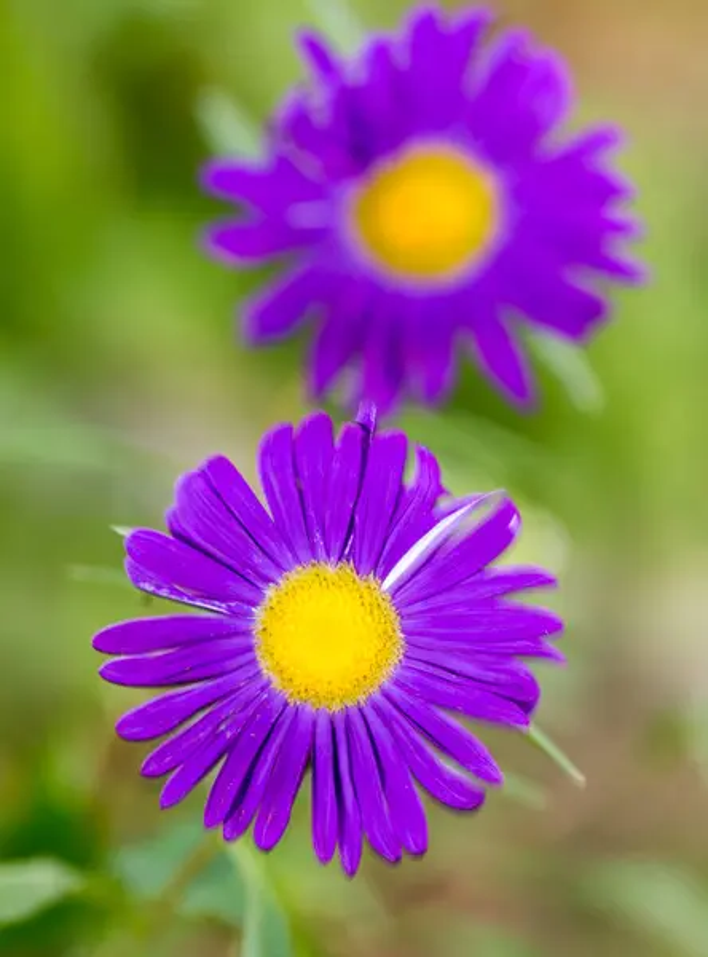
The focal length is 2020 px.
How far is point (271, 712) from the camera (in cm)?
17.4
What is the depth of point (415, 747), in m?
0.175
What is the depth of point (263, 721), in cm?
17.4
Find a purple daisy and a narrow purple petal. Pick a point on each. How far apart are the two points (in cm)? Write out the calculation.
Purple daisy: at (330, 641), depth ~ 17.2 cm
Narrow purple petal: at (346, 801), depth ~ 17.3 cm
Offset across the image ~ 1.4 cm
Depth offset = 17.3 - 17.2 = 0.1 cm
Straight-line distance = sqrt(offset across the image**2 + depth offset**2) = sqrt(1.4**2 + 0.1**2) = 1.4 cm
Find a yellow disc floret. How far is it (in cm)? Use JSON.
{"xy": [327, 637], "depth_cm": 17.2}
